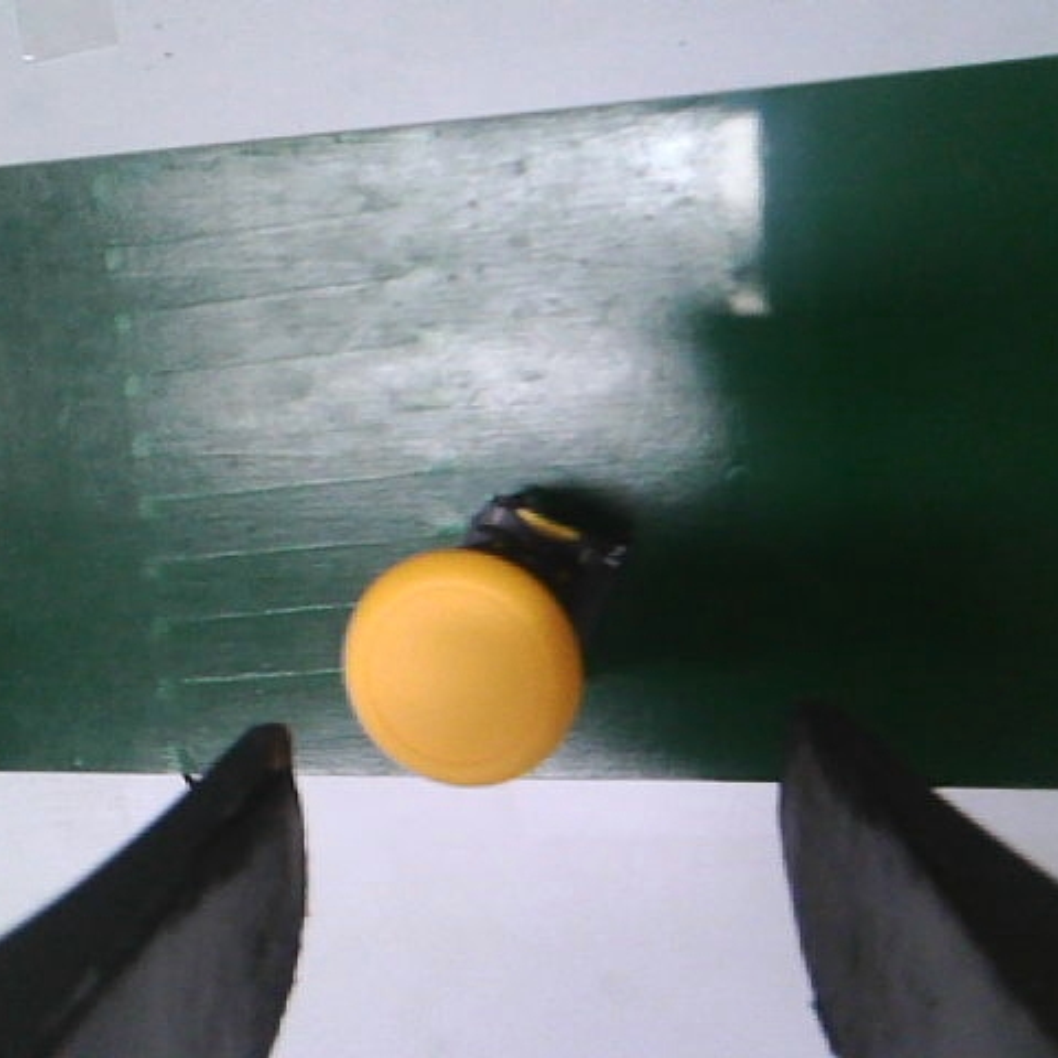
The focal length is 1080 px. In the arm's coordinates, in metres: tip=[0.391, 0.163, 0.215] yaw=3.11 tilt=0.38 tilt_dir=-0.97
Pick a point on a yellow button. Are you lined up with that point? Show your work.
Yellow button: at (461, 666)
Going straight down, the gripper lands at: (681, 618)
Offset right in the image ≈ -0.030 m
Offset up in the image ≈ 0.002 m
Image right, in the arm's axes = (cos(yaw), sin(yaw)) = (cos(3.11), sin(3.11)) = (-1.000, 0.032)
Image up, in the arm's axes = (-sin(yaw), cos(yaw)) = (-0.032, -1.000)
Move = offset right · image right + offset up · image up = -0.030 · (-1.000, 0.032) + 0.002 · (-0.032, -1.000) = (0.030, -0.003) m
Target = tip + move = (0.391, 0.163) + (0.030, -0.003) = (0.421, 0.160) m
Length of the move = √(0.030² + (-0.003)²) = 0.030 m
Lined up (within 0.02 m)? 0.030 ≥ 0.02, so no
